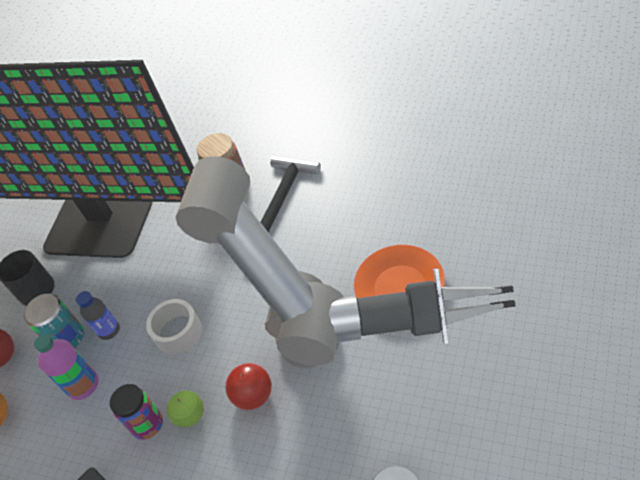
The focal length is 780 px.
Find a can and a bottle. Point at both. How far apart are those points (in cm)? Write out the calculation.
Can: pixel (53, 319), depth ≈ 145.6 cm
Bottle: pixel (66, 367), depth ≈ 138.3 cm
Gap across the image ≈ 9.1 cm
Depth gap = 145.6 - 138.3 = 7.3 cm
Distance = sqrt(gap across the image^2 + depth gap^2) = sqrt(9.1^2 + 7.3^2) = 11.7 cm
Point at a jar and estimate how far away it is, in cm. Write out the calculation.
Position in the image: (136, 411)
Opposite edges: (122, 424), (149, 399)
Span in the image = sqrt((149 - 122)^2 + (424 - 399)^2) = 37 px
Physical span ≈ 6.0 cm
Depth = focal length * physical span / span in the image = 780 * 6.0 / 37 = 126.5 cm
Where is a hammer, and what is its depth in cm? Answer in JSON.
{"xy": [286, 184], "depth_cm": 166.0}
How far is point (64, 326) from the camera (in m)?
1.486
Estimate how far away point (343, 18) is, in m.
2.007
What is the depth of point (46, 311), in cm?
146.4
